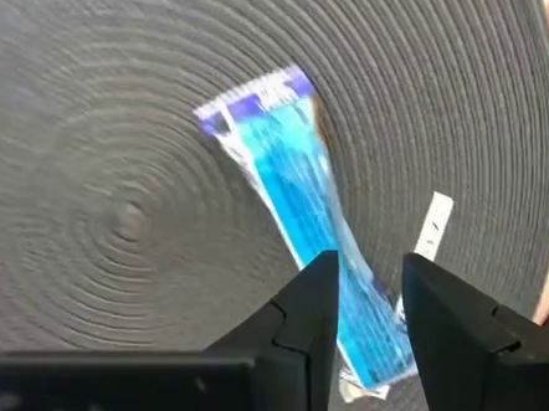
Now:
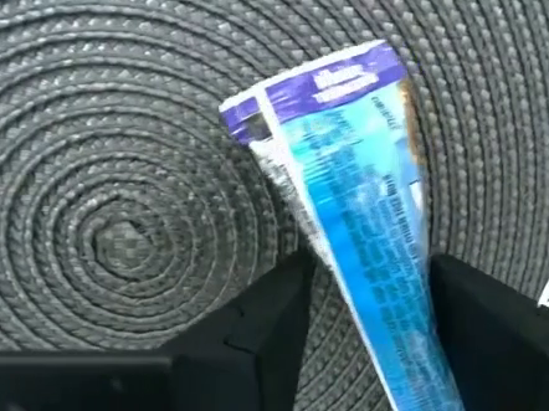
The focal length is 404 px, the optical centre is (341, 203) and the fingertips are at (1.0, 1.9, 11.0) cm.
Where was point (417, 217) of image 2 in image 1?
[329, 186]
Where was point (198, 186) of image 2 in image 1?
[181, 172]
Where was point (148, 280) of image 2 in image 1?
[148, 241]
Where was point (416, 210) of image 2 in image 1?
[327, 181]
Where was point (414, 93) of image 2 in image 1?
[319, 104]
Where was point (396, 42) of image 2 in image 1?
[305, 66]
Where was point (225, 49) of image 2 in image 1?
[194, 74]
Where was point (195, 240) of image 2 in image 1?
[179, 212]
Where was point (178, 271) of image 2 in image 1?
[168, 234]
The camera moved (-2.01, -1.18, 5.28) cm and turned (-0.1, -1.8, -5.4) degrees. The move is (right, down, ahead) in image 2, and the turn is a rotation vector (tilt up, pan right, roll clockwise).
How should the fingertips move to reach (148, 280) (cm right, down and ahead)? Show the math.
Match in image 1: (148, 241)
Lens distortion: small
Corrected for the turn = (148, 241) rotated by (0.1, 1.8, 5.4) degrees = (161, 222)
Disparity in y = 222 - 280 = -58 px
Pixels from centre = 222 - 203 = 19 px
Depth = (focal length * move down - pixels from centre * move ahead) / disparity = (404 * (-1.18) - 19 * 5.28) / (-58) = (-476.72 - 100.32) / (-58) = -577.04 / (-58) = 9.9 cm
Right of the camera = (x - centre x) * depth / focal length = (148 - 341) * 9.9 / 404 = -4.7 cm
Down from the camera = (y - centre y) * depth / focal length = (280 - 203) * 9.9 / 404 = 1.9 cm
Offset = (right, down, depth) - fingertips = (-4.7, 1.9, 9.9) - (1.0, 1.9, 11.0) = (-5.7, 0.0, -1.1) cm
Between the fingers? no
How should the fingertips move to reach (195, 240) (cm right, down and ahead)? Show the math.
Match in image 1: (179, 212)
Lens distortion: small
Corrected for the turn = (179, 212) rotated by (0.1, 1.8, 5.4) degrees = (193, 197)
Disparity in y = 197 - 240 = -43 px
Pixels from centre = 197 - 203 = -6 px
Depth = (focal length * move down - pixels from centre * move ahead) / disparity = (404 * (-1.18) - (-6) * 5.28) / (-43) = (-476.72 - (-31.68)) / (-43) = -445.04 / (-43) = 10.3 cm
Right of the camera = (x - centre x) * depth / focal length = (195 - 341) * 10.3 / 404 = -3.7 cm
Down from the camera = (y - centre y) * depth / focal length = (240 - 203) * 10.3 / 404 = 0.9 cm
Offset = (right, down, depth) - fingertips = (-3.7, 0.9, 10.3) - (1.0, 1.9, 11.0) = (-4.7, -1.0, -0.7) cm
Between the fingers? maybe
